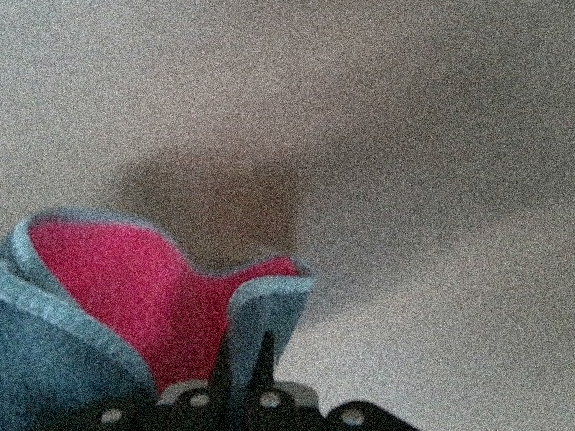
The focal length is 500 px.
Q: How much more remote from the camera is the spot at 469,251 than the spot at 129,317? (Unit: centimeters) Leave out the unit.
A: 8.7
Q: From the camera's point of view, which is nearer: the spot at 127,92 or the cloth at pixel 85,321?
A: cloth at pixel 85,321
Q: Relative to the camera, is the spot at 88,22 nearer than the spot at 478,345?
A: yes
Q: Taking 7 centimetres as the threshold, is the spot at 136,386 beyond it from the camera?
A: yes
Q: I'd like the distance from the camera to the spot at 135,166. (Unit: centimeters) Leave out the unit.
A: 21.1
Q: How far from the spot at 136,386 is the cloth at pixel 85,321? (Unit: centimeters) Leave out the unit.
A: 2.2
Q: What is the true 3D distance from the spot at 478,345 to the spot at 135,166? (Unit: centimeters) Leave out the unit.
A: 20.1
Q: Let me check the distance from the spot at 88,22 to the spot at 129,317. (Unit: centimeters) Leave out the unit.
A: 10.9
